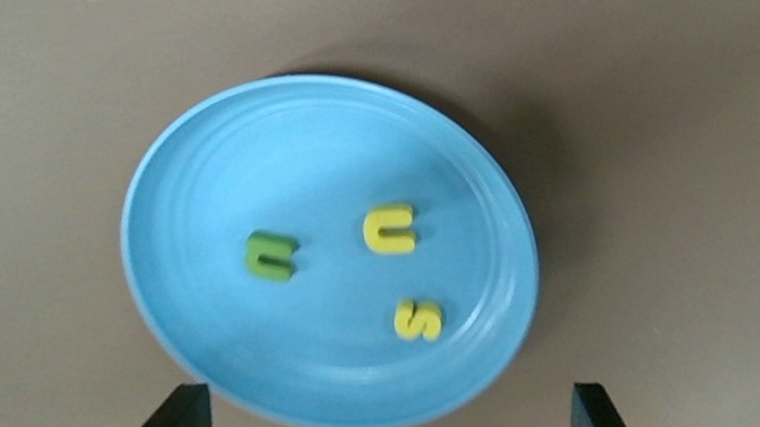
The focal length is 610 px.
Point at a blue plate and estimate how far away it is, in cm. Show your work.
Pixel: (289, 158)
Edge pixels: (142, 159), (517, 347)
Size in pixels = √((517 − 142)² + (347 − 159)²) = 419 px
Actual size ≈ 19.5 cm
Depth = focal length × actual size / size in pixels = 610 × 19.5 / 419 = 28.4 cm
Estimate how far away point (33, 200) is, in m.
0.31
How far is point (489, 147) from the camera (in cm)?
28.5
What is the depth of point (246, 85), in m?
0.25
